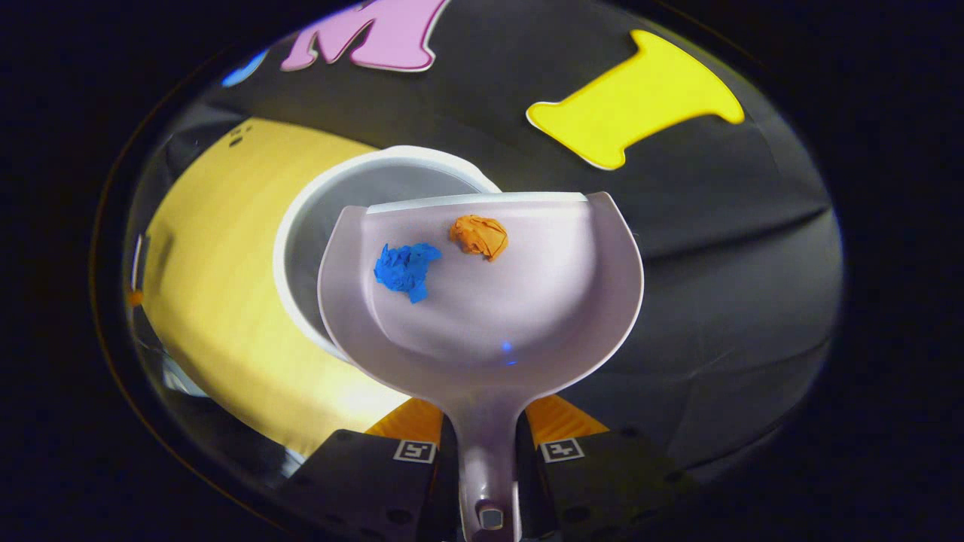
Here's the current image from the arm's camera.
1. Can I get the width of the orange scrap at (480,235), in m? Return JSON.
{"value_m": 0.038}
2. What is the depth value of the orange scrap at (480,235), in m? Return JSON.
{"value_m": 0.149}
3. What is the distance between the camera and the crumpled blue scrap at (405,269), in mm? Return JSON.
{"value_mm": 151}
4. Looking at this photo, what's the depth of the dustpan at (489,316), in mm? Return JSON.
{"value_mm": 150}
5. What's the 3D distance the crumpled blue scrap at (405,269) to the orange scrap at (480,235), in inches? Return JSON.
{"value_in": 2.1}
